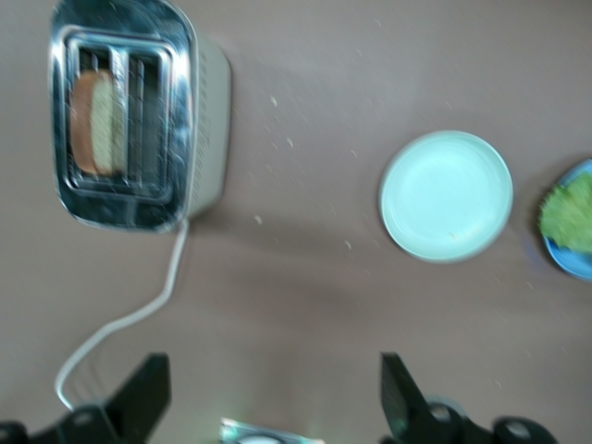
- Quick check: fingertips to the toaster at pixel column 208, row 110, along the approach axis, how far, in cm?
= 28.0
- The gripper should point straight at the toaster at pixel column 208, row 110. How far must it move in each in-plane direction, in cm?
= left 9.8, up 17.7
